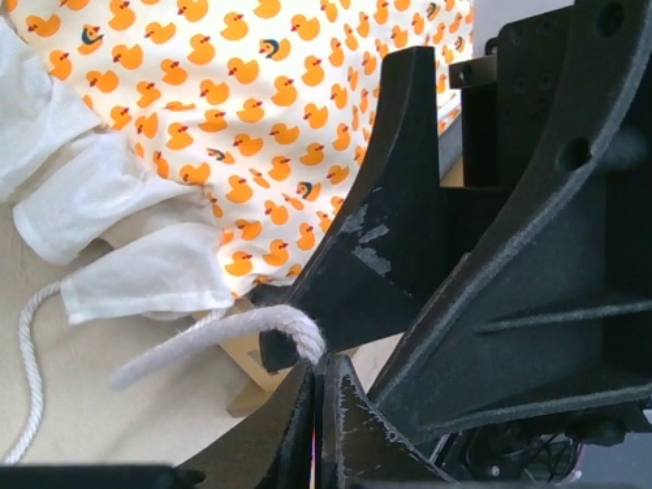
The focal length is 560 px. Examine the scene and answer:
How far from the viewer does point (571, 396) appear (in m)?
0.14

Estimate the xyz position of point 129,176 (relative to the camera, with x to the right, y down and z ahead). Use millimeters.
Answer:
(-102, -35, 299)

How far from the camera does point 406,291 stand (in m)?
0.20

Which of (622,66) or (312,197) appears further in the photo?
(312,197)

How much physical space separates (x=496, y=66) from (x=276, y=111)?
163mm

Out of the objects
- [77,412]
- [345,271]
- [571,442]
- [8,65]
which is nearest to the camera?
[345,271]

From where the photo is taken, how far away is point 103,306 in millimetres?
303

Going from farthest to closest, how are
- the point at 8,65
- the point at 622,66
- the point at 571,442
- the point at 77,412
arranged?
the point at 571,442 > the point at 77,412 > the point at 8,65 > the point at 622,66

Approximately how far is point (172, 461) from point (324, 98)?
25.3 cm

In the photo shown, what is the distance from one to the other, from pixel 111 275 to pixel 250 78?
0.13m

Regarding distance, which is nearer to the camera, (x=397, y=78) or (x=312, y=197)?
(x=397, y=78)

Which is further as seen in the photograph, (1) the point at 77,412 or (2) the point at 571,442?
(2) the point at 571,442

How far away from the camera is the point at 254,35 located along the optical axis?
0.31 meters

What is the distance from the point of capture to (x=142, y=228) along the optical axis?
0.31 m

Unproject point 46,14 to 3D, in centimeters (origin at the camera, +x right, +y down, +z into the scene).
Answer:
(-14.4, -11.8, 30.0)

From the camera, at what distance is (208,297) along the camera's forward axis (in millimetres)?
308

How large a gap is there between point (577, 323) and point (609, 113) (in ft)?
0.18

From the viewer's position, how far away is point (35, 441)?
33.0cm

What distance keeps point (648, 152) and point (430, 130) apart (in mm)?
79

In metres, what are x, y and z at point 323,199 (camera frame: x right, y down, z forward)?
(-0.001, -0.028, 0.358)

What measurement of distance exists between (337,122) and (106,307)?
6.61 inches

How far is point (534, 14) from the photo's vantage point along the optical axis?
6.88 inches

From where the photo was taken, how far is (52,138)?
28.6 centimetres
